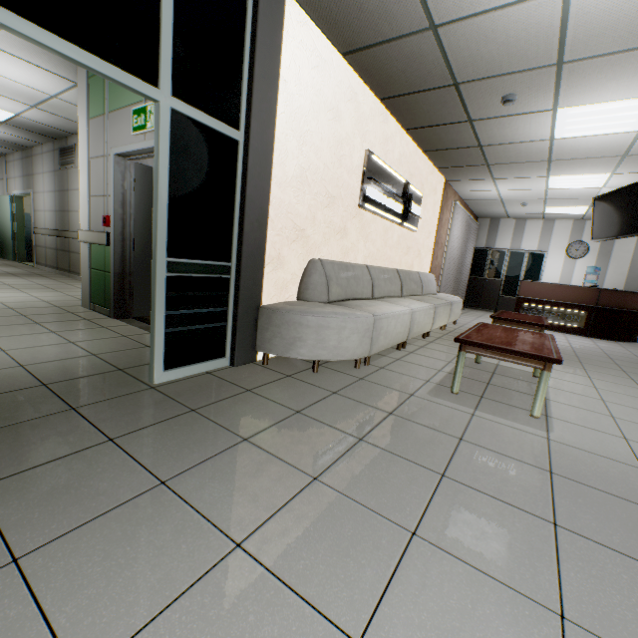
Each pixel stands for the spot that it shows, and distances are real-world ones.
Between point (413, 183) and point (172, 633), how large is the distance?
6.44 meters

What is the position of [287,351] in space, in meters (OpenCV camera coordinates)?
(-0.30, 0.31, 3.02)

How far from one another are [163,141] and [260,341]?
177 centimetres

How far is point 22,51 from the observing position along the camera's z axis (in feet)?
13.4

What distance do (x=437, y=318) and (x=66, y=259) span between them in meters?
9.01

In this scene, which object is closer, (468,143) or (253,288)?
(253,288)

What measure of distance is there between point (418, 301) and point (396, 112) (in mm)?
2779

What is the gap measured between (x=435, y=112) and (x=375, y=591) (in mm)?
5282

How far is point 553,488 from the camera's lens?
1.72m

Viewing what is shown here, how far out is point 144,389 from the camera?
2.36m

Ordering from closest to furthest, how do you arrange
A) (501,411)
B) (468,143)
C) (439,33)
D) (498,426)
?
(498,426), (501,411), (439,33), (468,143)

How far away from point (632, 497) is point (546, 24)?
367cm

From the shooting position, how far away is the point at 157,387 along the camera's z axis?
2.41 m

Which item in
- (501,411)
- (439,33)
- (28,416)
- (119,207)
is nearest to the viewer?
(28,416)

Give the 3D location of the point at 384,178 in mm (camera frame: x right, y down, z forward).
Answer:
(981, -2104, 4793)

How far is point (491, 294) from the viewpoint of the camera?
11.2m

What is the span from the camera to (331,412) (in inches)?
91.7

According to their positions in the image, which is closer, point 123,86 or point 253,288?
point 123,86

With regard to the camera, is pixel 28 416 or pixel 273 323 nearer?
pixel 28 416

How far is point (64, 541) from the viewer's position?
1.12 meters

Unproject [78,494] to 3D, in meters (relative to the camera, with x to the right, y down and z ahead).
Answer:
(-1.00, 0.73, 1.33)

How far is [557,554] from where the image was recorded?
1300mm

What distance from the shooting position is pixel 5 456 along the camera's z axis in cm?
151
